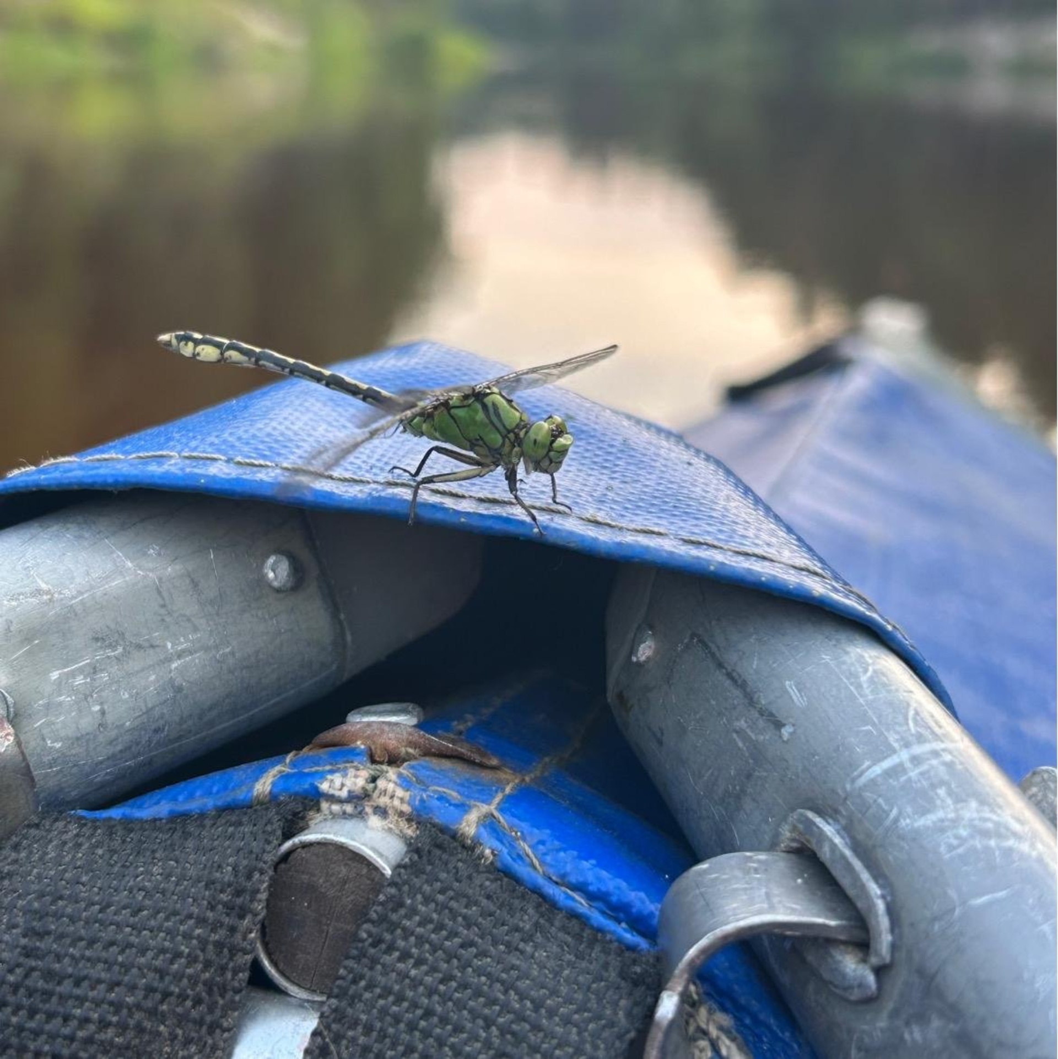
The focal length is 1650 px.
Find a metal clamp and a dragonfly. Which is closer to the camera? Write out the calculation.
Metal clamp: at (352, 844), depth: about 17.2 cm
Dragonfly: at (434, 413), depth: about 21.4 cm
Depths: 17.2 < 21.4
Closer: metal clamp
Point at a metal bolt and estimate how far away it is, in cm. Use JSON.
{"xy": [387, 713], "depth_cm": 19.3}
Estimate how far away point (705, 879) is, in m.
0.165
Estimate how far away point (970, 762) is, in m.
0.172
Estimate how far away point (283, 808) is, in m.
0.177
